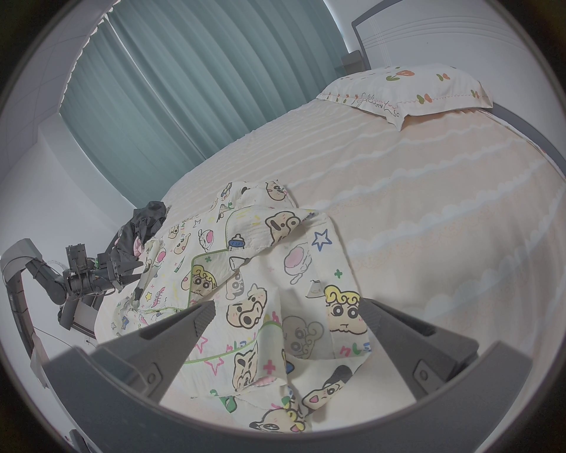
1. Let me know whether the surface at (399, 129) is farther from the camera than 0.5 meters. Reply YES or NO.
NO
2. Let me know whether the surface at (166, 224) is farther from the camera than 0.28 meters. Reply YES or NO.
YES
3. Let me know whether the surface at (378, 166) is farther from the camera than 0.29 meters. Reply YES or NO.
NO
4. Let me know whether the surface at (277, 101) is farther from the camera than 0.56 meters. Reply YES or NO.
YES
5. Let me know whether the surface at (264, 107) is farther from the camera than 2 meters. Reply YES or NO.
NO
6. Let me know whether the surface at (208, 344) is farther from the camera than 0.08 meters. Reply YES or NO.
YES
